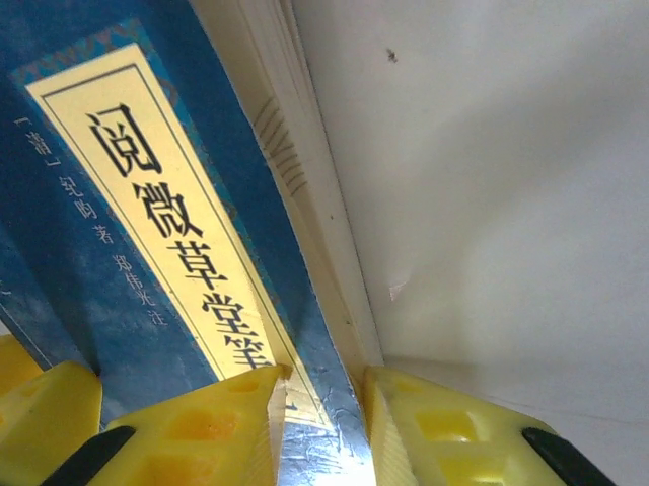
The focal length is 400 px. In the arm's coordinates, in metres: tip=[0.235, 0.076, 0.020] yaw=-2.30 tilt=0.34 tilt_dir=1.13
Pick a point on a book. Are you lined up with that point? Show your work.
Book: at (178, 257)
Going straight down, the gripper lands at: (328, 385)
Error right in the picture ≈ -0.028 m
Error up in the picture ≈ 0.035 m
Picture right, in the arm's axes = (cos(yaw), sin(yaw)) = (cos(-2.30), sin(-2.30)) = (-0.666, -0.746)
Picture up, in the arm's axes = (-sin(yaw), cos(yaw)) = (0.746, -0.666)
Move = error right × picture right + error up × picture up = -0.028 × (-0.666, -0.746) + 0.035 × (0.746, -0.666) = (0.045, -0.002) m
Goal = tip + move = (0.235, 0.076) + (0.045, -0.002) = (0.280, 0.074) m
Distance to move = √(0.045² + (-0.002)²) = 0.045 m
Lined up (within 0.02 m)? 0.045 ≥ 0.02, so no
